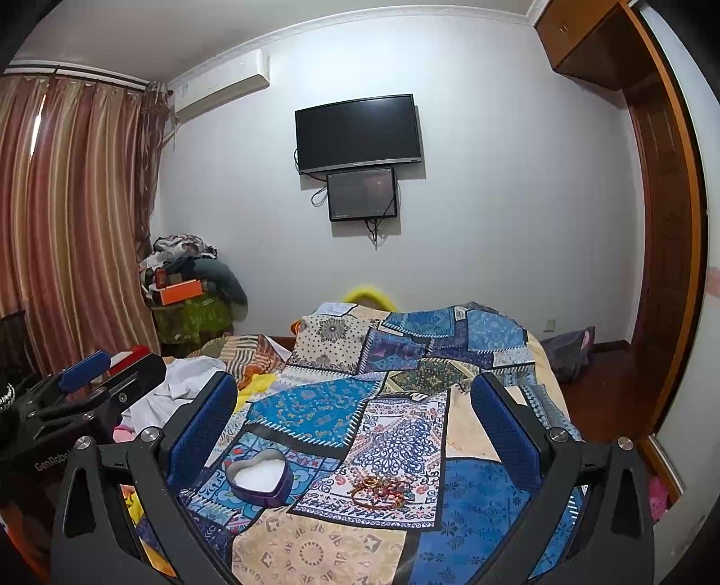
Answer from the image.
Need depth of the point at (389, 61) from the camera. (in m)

1.286 m

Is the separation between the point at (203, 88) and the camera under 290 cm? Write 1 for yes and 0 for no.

1

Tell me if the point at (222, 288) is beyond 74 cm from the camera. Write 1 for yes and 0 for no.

1

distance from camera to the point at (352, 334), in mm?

872 mm

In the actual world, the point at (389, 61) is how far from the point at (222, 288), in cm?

187.9 cm

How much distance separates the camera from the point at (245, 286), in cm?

191.3 cm

